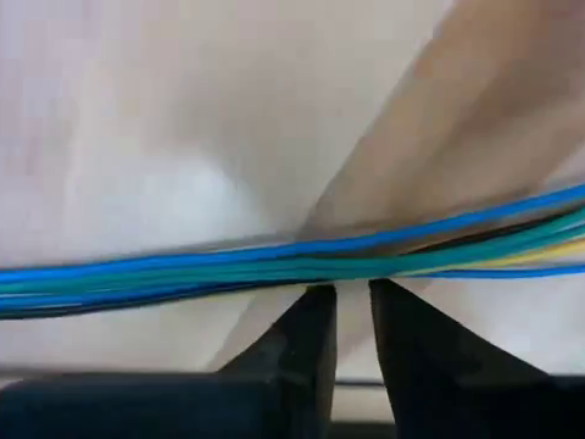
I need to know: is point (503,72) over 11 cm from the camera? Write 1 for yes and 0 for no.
0
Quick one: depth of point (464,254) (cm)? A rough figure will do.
About 10 cm.
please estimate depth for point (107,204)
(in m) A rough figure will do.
About 0.09 m.
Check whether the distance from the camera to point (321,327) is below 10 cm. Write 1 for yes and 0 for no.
1
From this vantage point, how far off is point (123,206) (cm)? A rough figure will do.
About 9 cm.
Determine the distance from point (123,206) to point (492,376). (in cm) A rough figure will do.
About 8 cm.
